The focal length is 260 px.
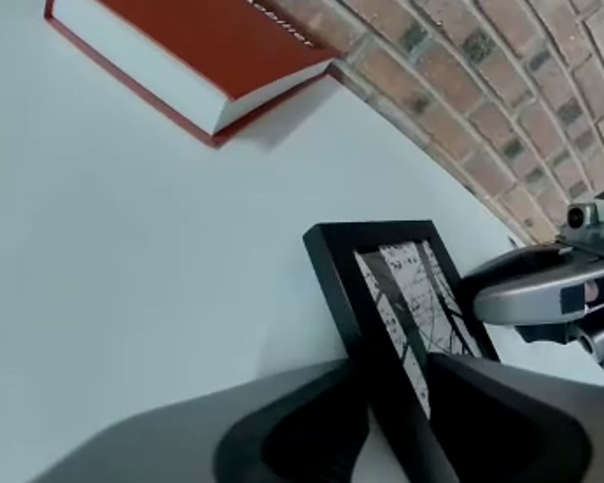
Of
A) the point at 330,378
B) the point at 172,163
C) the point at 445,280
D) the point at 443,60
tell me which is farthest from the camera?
the point at 443,60

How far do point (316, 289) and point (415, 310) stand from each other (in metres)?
0.059

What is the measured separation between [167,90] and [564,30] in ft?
1.530

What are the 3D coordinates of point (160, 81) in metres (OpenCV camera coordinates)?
(-0.085, -0.085, 0.136)

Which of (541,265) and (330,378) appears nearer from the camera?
(330,378)

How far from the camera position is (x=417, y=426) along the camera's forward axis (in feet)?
0.359

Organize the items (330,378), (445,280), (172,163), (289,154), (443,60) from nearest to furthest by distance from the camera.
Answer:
(330,378), (172,163), (445,280), (289,154), (443,60)

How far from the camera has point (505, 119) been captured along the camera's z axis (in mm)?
300

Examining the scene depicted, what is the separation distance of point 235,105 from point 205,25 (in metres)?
0.072

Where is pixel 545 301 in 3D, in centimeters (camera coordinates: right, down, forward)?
(14.8, 4.3, 11.8)

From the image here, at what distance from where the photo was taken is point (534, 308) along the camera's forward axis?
12.2 centimetres

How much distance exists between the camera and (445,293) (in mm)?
160

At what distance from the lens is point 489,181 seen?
0.386m

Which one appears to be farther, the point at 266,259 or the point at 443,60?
the point at 443,60

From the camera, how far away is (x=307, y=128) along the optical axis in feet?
0.718

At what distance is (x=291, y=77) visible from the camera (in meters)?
0.192

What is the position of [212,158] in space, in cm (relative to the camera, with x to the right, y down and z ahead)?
(-5.2, -4.5, 15.0)

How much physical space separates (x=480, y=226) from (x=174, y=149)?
1.300ft

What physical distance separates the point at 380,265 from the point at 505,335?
185 millimetres

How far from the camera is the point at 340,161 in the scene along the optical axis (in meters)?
0.219

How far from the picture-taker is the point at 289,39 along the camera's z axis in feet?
0.713

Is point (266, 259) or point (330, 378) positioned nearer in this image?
point (330, 378)

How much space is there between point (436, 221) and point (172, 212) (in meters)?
0.246
